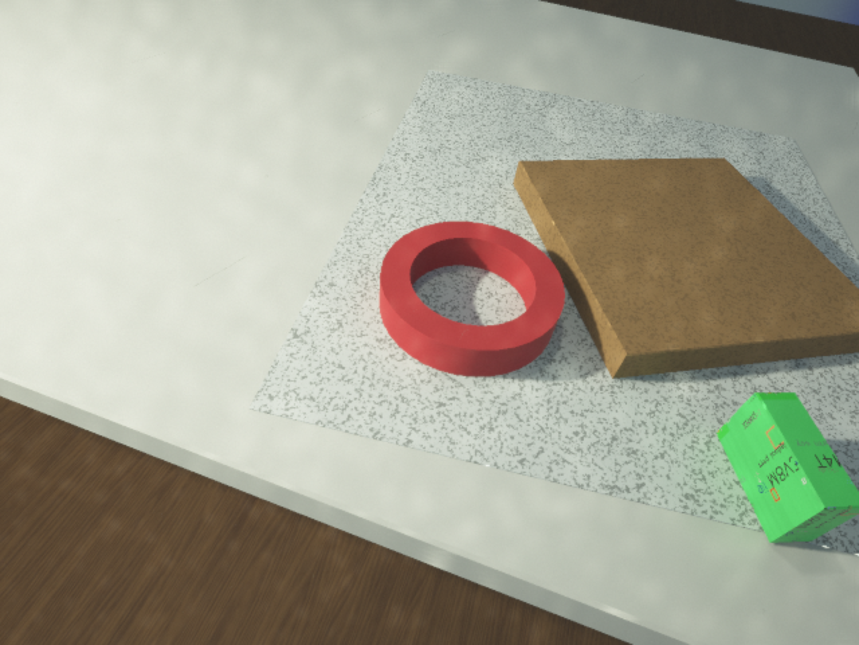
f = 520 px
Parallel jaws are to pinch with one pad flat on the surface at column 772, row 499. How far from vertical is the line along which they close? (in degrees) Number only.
90
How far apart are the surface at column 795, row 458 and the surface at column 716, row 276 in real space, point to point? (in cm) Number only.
14.3
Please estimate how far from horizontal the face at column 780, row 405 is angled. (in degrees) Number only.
0
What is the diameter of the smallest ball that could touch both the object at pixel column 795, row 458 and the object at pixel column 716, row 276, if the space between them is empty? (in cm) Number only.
4.1
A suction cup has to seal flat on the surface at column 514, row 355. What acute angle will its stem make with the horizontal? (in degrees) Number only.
0
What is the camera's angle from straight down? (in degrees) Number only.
42
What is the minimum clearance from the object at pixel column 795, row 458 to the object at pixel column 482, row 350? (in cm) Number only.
10.1
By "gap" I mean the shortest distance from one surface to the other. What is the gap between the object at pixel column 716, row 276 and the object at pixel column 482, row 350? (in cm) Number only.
1.5
